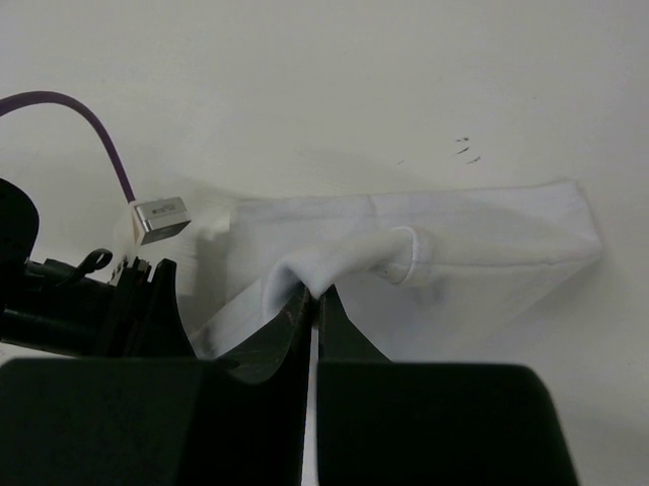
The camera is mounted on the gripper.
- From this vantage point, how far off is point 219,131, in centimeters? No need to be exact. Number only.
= 42
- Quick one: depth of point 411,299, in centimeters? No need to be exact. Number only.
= 33
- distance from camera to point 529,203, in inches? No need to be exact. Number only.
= 13
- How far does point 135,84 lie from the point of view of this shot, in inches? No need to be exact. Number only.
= 18
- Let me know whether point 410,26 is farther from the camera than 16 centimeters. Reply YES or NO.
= YES
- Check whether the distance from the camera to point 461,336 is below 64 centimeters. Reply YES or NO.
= YES
